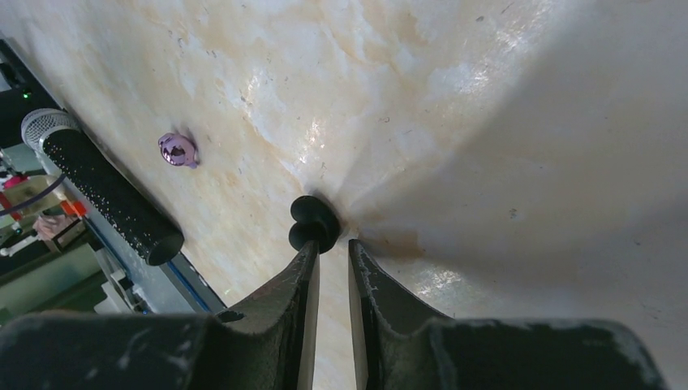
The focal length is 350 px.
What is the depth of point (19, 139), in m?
0.428
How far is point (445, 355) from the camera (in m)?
0.032
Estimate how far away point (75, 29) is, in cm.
25.1
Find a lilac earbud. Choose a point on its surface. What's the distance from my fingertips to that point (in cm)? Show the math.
Where the fingertips would meet: pixel (334, 246), depth ~ 14.9 cm
Lilac earbud: pixel (178, 148), depth ~ 20.5 cm
Ahead = object depth - fingertip depth = 20.5 - 14.9 = 5.6 cm
Right of the fingertips ~ -9.4 cm
Down from the fingertips ~ -4.9 cm
Distance = sqrt(ahead**2 + right**2 + down**2) = sqrt(5.6**2 + (-9.4)**2 + (-4.9)**2) = 12.0 cm
